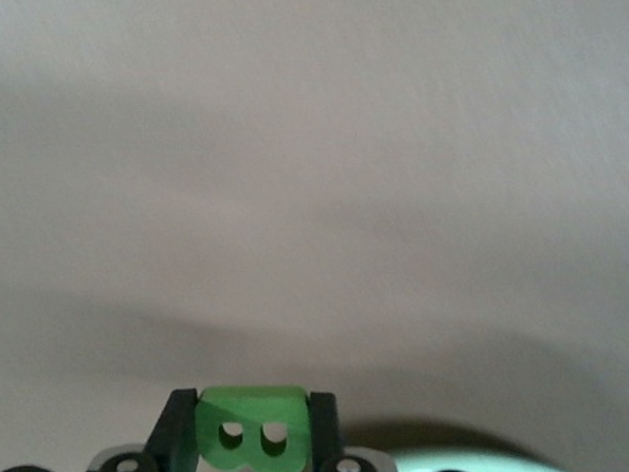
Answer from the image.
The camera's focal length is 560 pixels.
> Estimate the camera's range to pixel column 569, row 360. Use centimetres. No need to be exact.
21
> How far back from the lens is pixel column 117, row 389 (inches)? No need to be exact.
8
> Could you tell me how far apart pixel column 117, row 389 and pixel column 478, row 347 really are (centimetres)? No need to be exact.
14
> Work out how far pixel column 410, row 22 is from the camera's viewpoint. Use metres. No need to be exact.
0.18
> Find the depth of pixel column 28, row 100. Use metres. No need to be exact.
0.18
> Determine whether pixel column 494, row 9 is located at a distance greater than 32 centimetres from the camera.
No.
